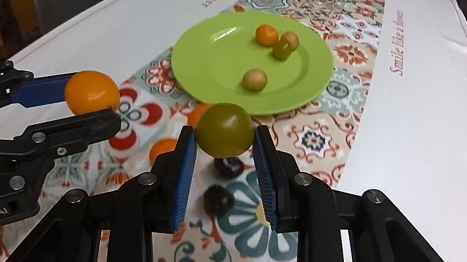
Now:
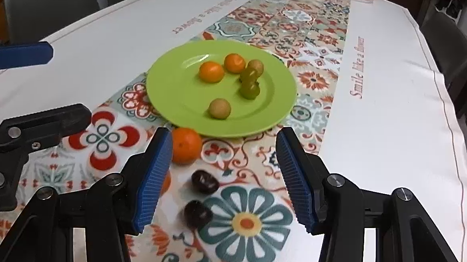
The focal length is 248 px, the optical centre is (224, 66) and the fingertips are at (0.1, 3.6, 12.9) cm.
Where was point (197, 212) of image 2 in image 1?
[218, 198]
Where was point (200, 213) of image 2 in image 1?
[221, 199]
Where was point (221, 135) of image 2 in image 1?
[251, 112]
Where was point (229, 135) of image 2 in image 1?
[260, 113]
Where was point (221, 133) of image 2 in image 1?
[251, 109]
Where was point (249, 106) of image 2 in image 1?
[282, 81]
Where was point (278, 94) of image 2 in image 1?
[313, 68]
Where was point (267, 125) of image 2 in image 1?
[301, 102]
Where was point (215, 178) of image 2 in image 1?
[240, 161]
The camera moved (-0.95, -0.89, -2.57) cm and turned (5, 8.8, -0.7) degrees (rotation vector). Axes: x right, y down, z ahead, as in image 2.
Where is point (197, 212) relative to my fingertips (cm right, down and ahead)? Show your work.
Match in image 1: (218, 198)
Lens distortion: too large to triangulate
Estimated depth: about 19.1 cm
Right of the camera: about -2.4 cm
Down from the camera: about 13.1 cm
Offset = (right, down, depth) - fingertips = (-2.4, 13.1, 19.1) - (0.1, 3.6, 12.9) = (-2.5, 9.5, 6.2) cm
Is that point where the fingertips would close? no
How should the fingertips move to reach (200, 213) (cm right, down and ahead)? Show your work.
Match in image 1: (221, 199)
Lens distortion: too large to triangulate
Estimated depth: about 19.0 cm
Right of the camera: about -2.2 cm
Down from the camera: about 13.1 cm
Offset = (right, down, depth) - fingertips = (-2.2, 13.1, 19.0) - (0.1, 3.6, 12.9) = (-2.3, 9.5, 6.1) cm
Is that point where the fingertips would close? no
